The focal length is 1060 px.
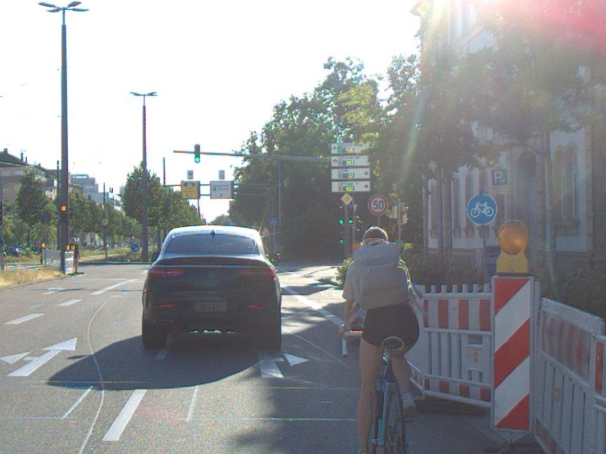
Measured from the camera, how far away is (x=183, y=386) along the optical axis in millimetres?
11368

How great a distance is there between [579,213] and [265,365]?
18.1 m

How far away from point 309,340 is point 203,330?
268cm

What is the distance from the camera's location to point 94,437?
8178 millimetres

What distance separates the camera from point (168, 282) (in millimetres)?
14207

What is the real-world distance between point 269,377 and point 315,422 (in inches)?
120

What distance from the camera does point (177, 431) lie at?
8622 millimetres

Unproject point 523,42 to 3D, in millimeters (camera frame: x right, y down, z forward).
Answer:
(3953, -3150, 19200)

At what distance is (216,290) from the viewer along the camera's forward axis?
14.2m

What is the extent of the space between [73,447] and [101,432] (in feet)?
2.07

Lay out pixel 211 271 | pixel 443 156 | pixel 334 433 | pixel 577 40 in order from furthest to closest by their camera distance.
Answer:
pixel 443 156 > pixel 577 40 > pixel 211 271 > pixel 334 433

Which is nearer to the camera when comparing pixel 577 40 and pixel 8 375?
pixel 8 375

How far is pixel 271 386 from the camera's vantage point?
1136 centimetres

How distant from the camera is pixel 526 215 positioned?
118 ft

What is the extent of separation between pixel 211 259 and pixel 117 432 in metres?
5.88

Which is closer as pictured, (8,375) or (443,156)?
(8,375)

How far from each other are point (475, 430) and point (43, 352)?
773 centimetres

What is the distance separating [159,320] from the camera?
557 inches

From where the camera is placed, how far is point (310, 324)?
2053 centimetres

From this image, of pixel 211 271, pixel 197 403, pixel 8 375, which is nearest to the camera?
pixel 197 403

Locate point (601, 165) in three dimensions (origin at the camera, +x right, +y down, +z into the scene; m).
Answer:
(7.60, -1.50, 27.36)

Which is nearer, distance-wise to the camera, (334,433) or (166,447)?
(166,447)

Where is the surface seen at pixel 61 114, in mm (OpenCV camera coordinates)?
(-11575, -5121, 50239)
